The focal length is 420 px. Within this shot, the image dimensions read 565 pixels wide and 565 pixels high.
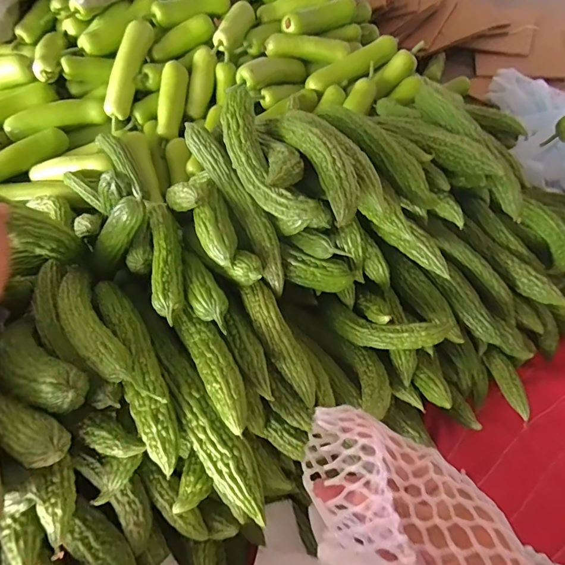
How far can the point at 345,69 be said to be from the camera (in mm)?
1009

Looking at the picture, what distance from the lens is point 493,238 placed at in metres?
0.769

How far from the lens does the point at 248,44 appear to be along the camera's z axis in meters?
1.082

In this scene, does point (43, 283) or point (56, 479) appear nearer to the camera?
point (56, 479)

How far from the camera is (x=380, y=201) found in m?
0.585

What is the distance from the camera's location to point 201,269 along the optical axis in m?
0.552

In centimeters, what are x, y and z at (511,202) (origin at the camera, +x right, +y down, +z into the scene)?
(37.1, -13.0, 67.4)

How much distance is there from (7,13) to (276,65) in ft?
2.375

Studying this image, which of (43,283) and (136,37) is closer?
(43,283)

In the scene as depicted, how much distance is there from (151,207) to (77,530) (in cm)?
44.1

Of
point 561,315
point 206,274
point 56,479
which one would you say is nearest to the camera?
point 56,479

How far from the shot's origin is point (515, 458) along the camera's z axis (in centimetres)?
68.9

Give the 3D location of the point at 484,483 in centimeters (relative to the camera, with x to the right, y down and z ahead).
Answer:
(33.6, 33.5, 69.1)

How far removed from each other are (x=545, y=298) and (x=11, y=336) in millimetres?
807

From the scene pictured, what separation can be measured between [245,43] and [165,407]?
3.207ft

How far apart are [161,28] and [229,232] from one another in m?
0.838

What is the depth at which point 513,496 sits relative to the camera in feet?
2.213

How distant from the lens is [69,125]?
101.4cm

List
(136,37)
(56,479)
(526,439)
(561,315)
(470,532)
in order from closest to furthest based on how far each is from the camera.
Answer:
(470,532) → (56,479) → (526,439) → (561,315) → (136,37)

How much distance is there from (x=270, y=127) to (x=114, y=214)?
0.270m

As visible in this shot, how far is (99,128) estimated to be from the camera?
3.402 feet

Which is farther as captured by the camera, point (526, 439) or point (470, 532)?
point (526, 439)

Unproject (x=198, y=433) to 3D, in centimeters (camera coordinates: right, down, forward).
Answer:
(-9.5, 17.2, 47.3)
